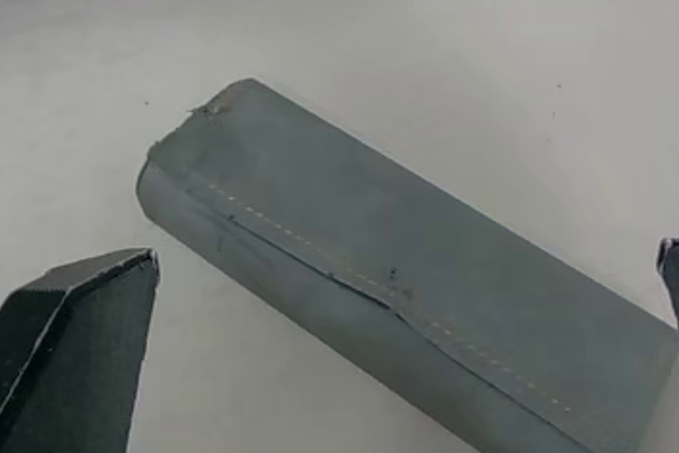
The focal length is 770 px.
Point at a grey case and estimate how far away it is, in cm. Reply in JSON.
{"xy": [407, 289], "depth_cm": 21.7}
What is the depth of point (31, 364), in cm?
6.8
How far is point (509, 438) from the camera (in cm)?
19.6
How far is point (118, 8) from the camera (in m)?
0.293
